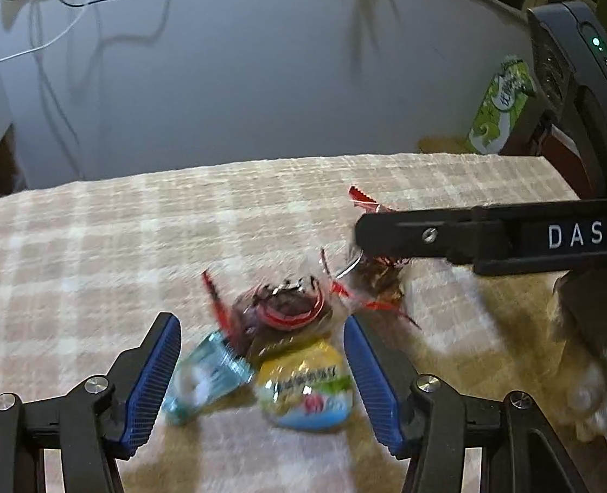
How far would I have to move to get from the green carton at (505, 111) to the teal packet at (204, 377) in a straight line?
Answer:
approx. 913 millimetres
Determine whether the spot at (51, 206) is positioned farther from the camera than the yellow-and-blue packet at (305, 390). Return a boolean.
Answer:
true
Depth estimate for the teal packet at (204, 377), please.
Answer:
approx. 127 millimetres
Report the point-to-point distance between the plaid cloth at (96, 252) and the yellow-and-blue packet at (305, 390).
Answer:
approx. 141 millimetres
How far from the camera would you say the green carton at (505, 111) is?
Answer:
approx. 709 millimetres
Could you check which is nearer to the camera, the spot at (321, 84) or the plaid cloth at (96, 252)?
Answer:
the plaid cloth at (96, 252)
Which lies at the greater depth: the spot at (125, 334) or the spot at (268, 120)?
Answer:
the spot at (268, 120)
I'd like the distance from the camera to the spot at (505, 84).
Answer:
approx. 679 millimetres
